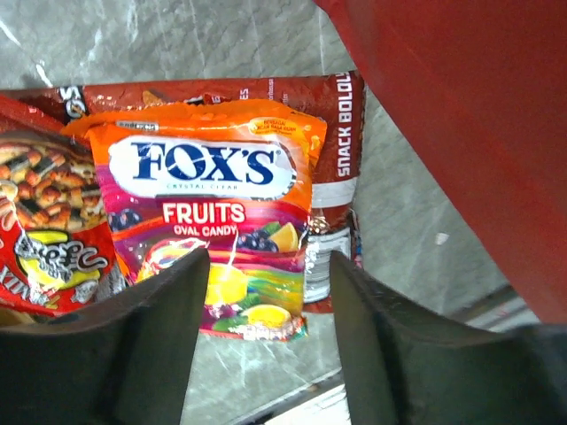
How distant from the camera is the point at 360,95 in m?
0.20

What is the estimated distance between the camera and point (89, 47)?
201 mm

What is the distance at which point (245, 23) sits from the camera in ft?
0.67

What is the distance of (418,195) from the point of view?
0.26 meters

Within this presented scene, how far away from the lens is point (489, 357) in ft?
0.13

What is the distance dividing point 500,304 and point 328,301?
0.17 metres

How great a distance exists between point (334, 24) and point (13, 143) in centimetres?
19.2

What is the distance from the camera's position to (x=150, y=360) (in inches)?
3.29

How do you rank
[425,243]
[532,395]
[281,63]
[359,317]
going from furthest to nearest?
1. [425,243]
2. [281,63]
3. [359,317]
4. [532,395]

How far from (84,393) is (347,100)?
0.18 meters

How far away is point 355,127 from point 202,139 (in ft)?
0.29

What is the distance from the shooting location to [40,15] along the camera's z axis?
193mm

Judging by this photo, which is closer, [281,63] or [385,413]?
[385,413]

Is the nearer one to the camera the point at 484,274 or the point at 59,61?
the point at 59,61

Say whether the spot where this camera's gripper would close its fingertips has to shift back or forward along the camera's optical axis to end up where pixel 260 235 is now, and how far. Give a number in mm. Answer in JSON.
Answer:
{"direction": "forward", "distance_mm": 46}

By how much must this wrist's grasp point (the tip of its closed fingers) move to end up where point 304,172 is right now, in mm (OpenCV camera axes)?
(10, -41, 34)

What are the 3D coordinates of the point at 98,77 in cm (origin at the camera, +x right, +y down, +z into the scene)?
(-11.1, -8.3, 20.7)

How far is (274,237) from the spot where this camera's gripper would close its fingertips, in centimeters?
4.7

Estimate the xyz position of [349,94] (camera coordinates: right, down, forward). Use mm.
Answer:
(38, -68, 195)

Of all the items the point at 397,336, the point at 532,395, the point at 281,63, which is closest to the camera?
the point at 532,395

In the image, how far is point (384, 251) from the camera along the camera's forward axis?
0.27 meters

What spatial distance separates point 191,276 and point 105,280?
5.59 inches

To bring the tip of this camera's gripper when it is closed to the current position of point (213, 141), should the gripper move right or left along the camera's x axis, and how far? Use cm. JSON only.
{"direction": "left", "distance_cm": 3.7}

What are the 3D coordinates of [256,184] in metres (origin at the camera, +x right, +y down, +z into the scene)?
(-0.014, -0.016, 0.184)

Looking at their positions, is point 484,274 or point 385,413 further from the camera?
point 484,274

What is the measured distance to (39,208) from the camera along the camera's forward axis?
0.19m

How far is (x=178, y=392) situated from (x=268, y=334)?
121mm
